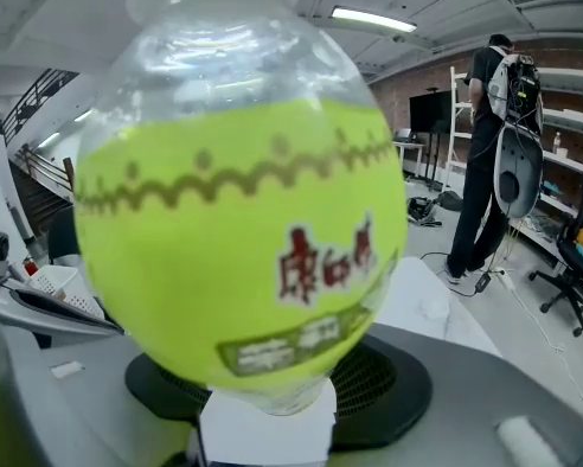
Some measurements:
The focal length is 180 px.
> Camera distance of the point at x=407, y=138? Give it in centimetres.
321.8 cm
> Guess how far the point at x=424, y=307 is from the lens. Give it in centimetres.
43.2 cm
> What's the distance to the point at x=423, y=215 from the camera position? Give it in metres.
1.730 m
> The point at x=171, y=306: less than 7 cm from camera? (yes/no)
Yes
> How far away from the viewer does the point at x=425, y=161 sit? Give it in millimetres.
3053 mm
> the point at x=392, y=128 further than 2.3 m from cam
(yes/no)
Yes
